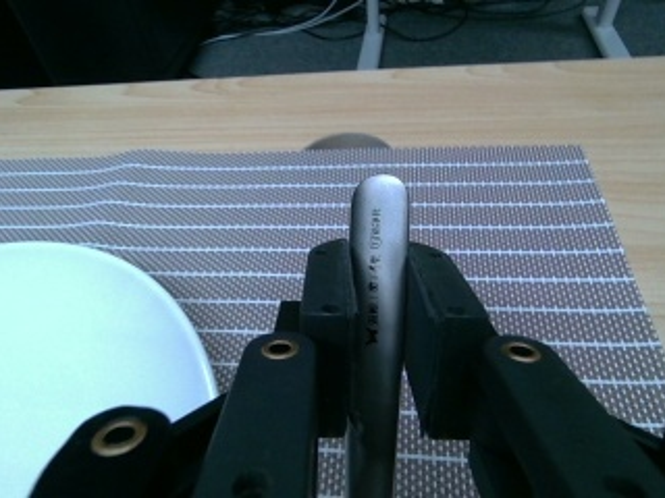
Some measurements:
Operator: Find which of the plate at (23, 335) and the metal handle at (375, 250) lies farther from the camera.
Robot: The plate is further.
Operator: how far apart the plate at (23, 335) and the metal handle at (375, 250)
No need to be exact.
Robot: Roughly 148 millimeters in a straight line.
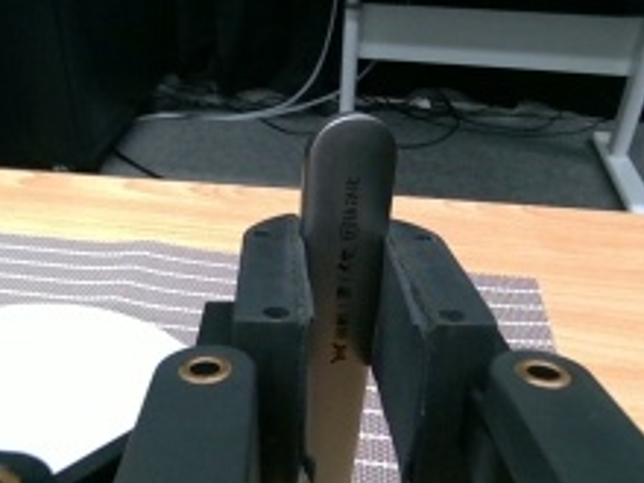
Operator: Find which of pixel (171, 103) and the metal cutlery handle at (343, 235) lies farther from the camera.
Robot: Pixel (171, 103) is further.
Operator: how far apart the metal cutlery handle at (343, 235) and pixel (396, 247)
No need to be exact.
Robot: Roughly 8 millimeters in a straight line.
